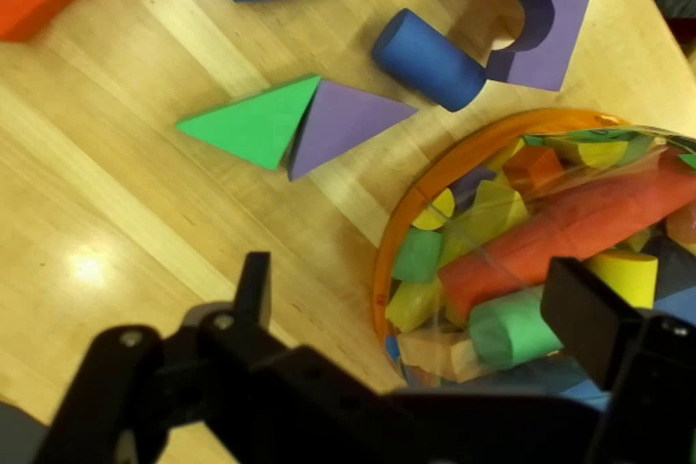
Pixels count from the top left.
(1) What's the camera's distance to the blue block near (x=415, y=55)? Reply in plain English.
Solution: Roughly 33.5 cm from the viewpoint.
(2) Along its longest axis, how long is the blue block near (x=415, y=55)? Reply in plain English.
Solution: Somewhere around 7.8 cm.
